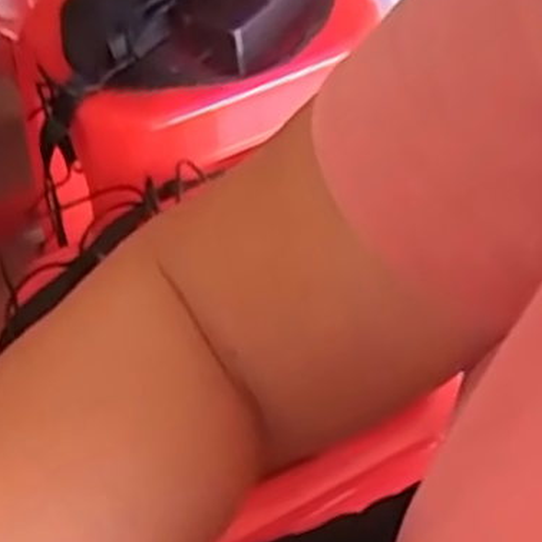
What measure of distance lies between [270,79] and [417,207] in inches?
28.20

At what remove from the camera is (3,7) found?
1284 mm

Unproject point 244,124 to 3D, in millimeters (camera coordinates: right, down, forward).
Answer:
(-25, -134, 995)

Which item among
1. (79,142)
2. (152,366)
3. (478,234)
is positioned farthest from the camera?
(79,142)

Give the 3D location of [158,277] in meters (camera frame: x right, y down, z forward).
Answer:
(-0.035, 0.002, 0.331)

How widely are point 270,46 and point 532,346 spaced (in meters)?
0.760

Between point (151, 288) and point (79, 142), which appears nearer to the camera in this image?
point (151, 288)

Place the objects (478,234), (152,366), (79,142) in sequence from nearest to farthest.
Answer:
(478,234) → (152,366) → (79,142)

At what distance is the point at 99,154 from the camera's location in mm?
950

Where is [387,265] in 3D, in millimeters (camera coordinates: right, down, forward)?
(33, -1, 300)

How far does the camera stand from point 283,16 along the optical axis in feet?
3.245

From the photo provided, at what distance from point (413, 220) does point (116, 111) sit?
69.5cm

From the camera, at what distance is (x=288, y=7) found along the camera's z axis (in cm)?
99.3

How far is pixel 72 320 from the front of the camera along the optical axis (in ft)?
1.115

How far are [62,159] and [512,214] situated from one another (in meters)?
0.808

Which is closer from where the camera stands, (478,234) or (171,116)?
(478,234)

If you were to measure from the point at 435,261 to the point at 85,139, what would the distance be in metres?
0.696

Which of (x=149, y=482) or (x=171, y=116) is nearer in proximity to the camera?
(x=149, y=482)

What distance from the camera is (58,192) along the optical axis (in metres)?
1.076

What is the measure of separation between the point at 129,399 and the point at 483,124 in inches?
4.96

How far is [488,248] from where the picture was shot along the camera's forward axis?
0.912 feet

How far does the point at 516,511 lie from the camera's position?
268 millimetres

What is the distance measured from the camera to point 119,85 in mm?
954
